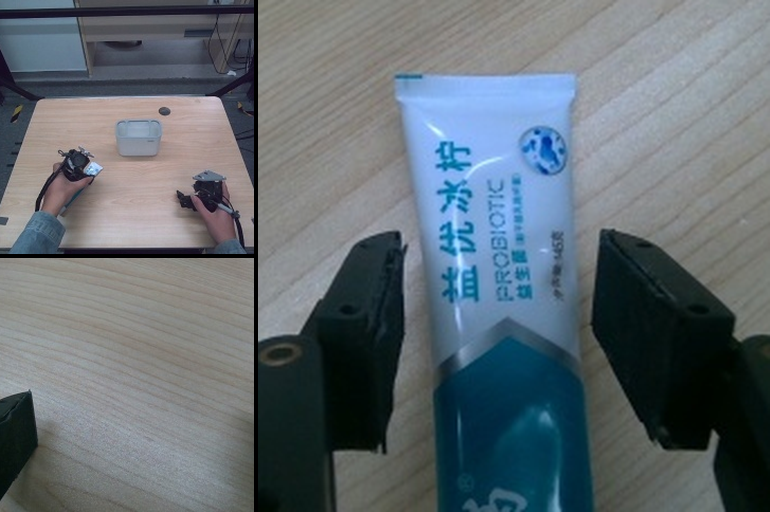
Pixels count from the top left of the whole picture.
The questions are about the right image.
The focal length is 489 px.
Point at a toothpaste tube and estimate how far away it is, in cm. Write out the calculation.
Position in the image: (501, 310)
Opposite edges: (428, 296), (575, 289)
Size in the image = √((575 − 428)² + (296 − 289)²) = 147 px
Physical size ≈ 3.4 cm
Distance = focal length × physical size ÷ size in the image = 489 × 3.4 ÷ 147 = 11.3 cm
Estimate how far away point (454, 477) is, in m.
0.100
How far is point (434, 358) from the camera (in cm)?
10.9
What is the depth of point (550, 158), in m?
0.117
